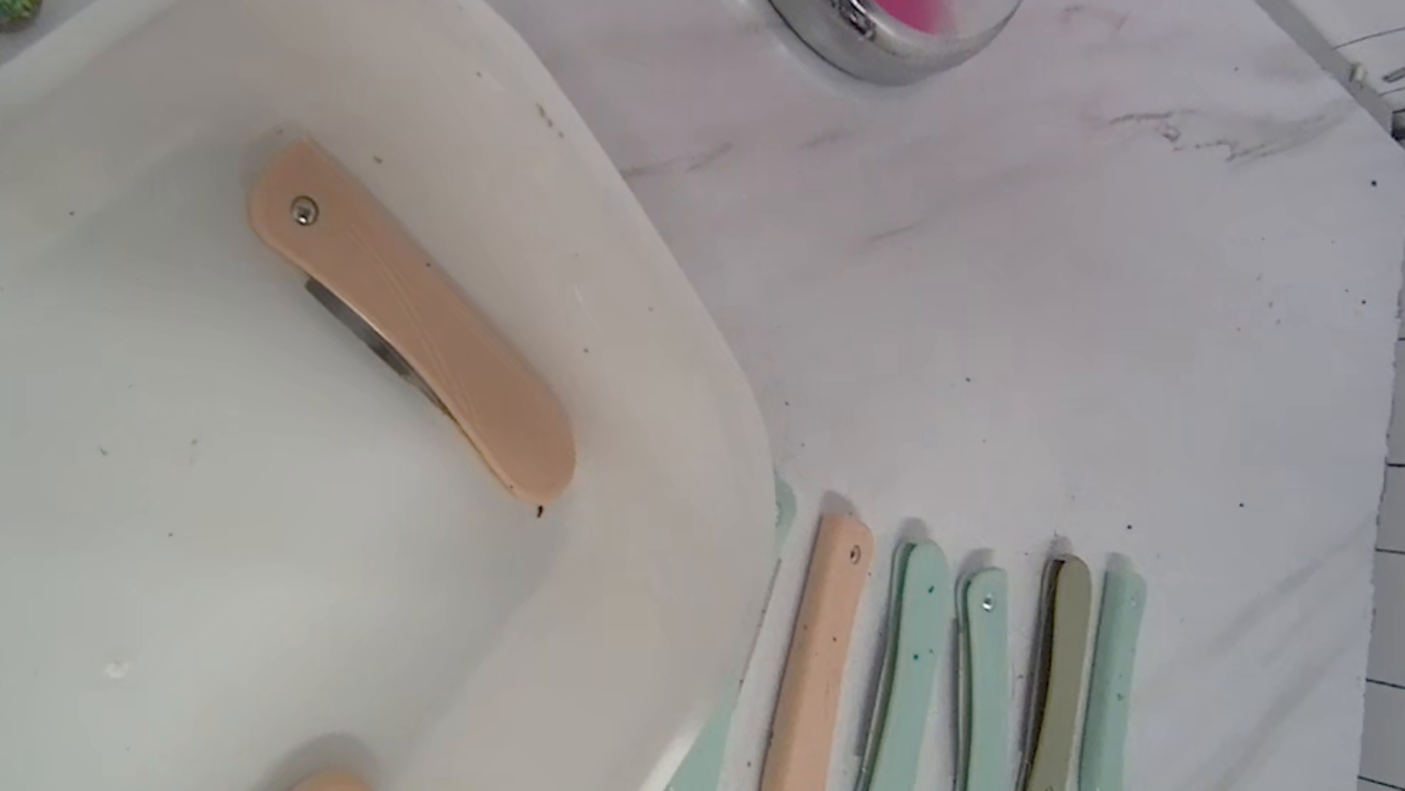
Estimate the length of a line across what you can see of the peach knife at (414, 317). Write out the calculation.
Physical span ≈ 10.2 cm
Endpoints: (264, 163), (572, 478)
Apparent span = sqrt((572 - 264)^2 + (478 - 163)^2) = 441 px
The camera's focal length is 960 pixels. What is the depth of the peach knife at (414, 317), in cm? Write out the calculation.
Depth = focal length * physical span / apparent span = 960 * 10.2 / 441 = 22.2 cm
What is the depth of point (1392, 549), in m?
0.65
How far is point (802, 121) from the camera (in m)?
0.31
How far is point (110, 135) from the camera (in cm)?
19.2
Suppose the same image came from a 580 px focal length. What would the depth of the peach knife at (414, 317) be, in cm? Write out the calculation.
Depth = focal length * physical span / apparent span = 580 * 10.2 / 441 = 13.4 cm
